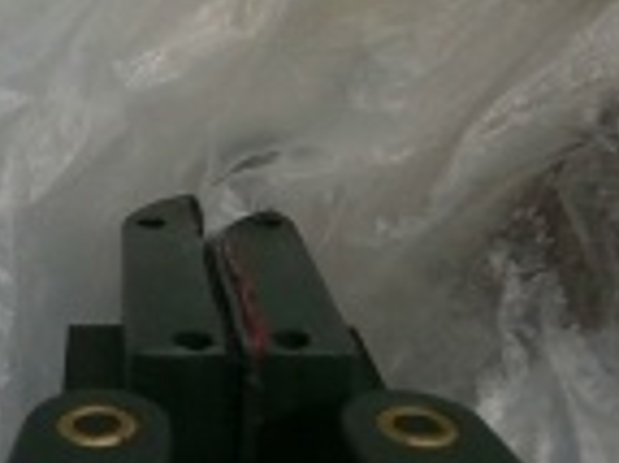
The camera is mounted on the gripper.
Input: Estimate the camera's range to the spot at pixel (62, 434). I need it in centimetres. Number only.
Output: 6.8
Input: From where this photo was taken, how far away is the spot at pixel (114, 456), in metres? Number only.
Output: 0.066
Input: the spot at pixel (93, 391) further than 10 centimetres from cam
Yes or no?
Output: No.
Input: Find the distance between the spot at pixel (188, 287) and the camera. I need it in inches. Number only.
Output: 3.4
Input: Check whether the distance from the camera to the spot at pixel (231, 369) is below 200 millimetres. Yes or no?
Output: Yes.
